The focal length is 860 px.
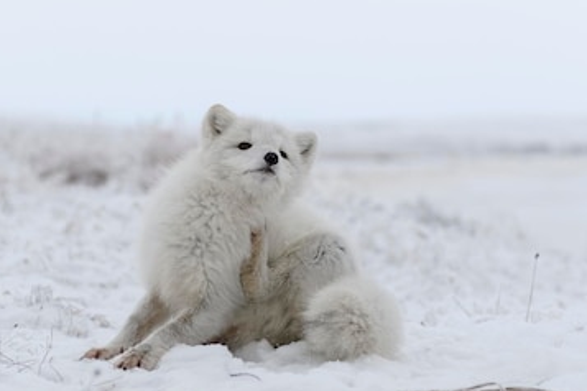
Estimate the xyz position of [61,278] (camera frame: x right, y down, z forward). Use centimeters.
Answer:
(-234, 84, 859)

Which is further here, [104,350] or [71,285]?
[71,285]

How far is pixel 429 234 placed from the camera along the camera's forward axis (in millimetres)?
13354

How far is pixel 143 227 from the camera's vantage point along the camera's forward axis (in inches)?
231

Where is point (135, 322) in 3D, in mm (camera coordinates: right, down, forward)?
(-1053, 850, 5699)

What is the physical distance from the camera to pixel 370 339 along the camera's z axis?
5.21 metres

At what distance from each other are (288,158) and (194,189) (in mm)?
692

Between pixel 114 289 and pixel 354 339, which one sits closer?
pixel 354 339

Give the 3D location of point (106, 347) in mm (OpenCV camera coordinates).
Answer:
(-1192, 967, 5417)

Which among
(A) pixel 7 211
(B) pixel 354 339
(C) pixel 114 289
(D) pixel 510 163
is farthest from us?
(D) pixel 510 163

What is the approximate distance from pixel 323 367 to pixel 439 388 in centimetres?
67

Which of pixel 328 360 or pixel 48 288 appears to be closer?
pixel 328 360

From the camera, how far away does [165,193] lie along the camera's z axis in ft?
19.3

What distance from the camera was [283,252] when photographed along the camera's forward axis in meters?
5.84

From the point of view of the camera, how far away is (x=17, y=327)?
6.20m

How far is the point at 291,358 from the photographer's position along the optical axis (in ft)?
17.4

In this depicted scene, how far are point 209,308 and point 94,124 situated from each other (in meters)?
15.0

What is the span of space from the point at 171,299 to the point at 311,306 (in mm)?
951

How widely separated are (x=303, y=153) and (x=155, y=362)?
2.00 meters

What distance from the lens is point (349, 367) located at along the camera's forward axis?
4923 mm

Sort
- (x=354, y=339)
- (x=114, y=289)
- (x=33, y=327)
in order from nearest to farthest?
(x=354, y=339) < (x=33, y=327) < (x=114, y=289)

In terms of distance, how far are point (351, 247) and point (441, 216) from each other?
379 inches

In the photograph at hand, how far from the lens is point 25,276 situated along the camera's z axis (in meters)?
8.45
